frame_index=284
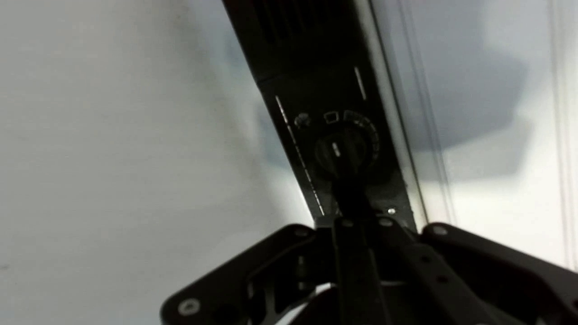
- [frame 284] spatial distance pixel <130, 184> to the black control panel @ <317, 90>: 0.084 m.
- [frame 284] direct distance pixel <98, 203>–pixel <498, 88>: 0.161 m.
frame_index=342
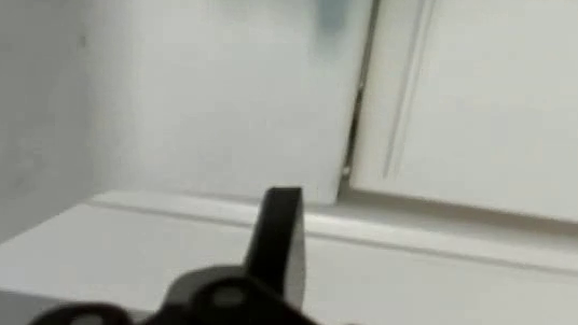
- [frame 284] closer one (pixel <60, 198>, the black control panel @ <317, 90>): Pixel <60, 198>.
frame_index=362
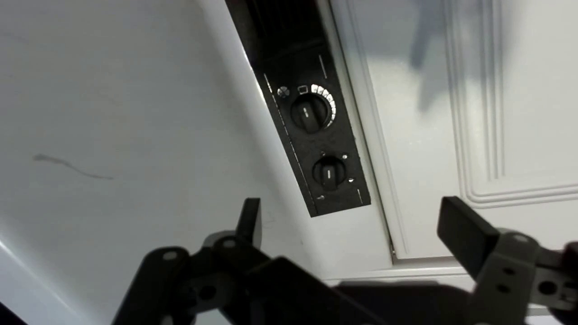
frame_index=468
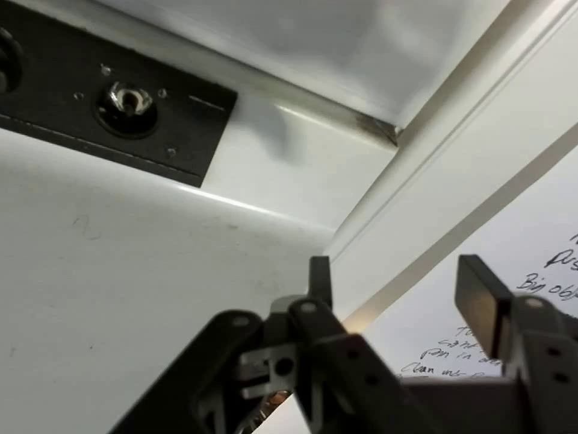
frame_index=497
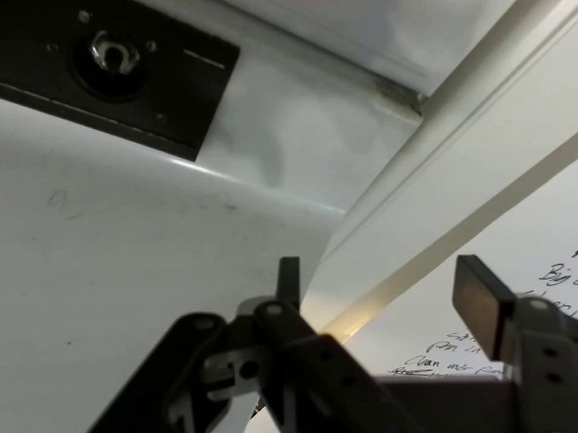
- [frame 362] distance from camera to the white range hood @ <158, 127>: 0.175 m.
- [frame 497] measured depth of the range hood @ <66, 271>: 0.162 m.
